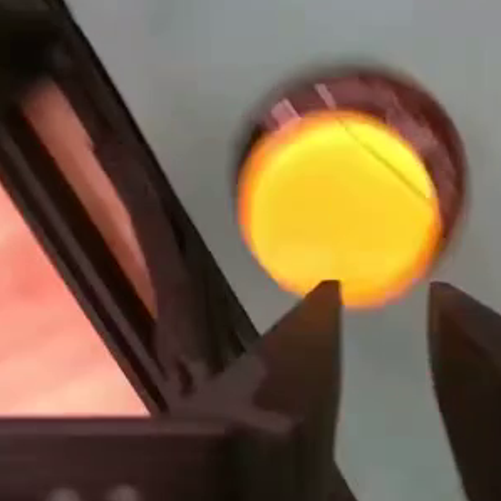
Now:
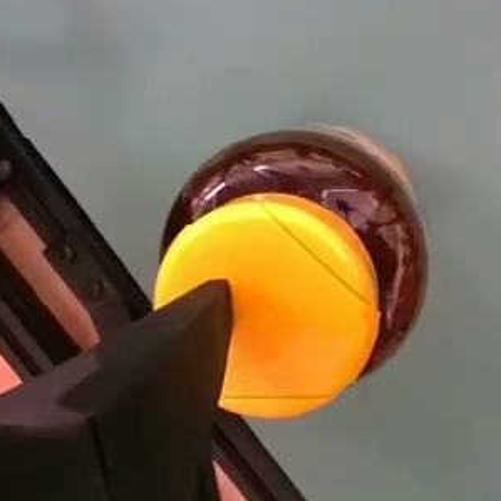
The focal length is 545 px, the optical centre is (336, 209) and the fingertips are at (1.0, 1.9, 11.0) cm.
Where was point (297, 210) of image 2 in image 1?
[374, 129]
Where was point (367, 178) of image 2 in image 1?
[424, 117]
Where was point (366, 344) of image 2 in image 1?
[430, 247]
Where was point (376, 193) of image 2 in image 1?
[430, 129]
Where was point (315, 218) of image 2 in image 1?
[390, 136]
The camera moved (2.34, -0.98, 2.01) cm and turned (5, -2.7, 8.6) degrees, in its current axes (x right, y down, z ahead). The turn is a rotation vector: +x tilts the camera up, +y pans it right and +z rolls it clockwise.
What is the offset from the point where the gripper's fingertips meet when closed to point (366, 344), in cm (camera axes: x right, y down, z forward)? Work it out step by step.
Match in image 1: (430, 247)
Lens distortion: small
With the camera's turn undone = (430, 247) rotated by (-5, 2.7, -8.6) degrees = (466, 279)
Disparity in x = 466 - 366 = 100 px
Pixels from centre = 466 - 336 = 130 px
Depth = (focal length * move right - pixels from centre * move ahead) / disparity = (545 * 2.34 - 130 * 2.01) / 100 = (1275.3 - 261.3) / 100 = 1014 / 100 = 10.1 cm
Right of the camera = (x - centre x) * depth / focal length = (366 - 336) * 10.1 / 545 = 0.6 cm
Down from the camera = (y - centre y) * depth / focal length = (344 - 209) * 10.1 / 545 = 2.5 cm
From the fingertips = (right, down, depth) - fingertips = (0.6, 2.5, 10.1) - (1.0, 1.9, 11.0) = (-0.4, 0.6, -0.9) cm
Is that point where the fingertips would close? yes
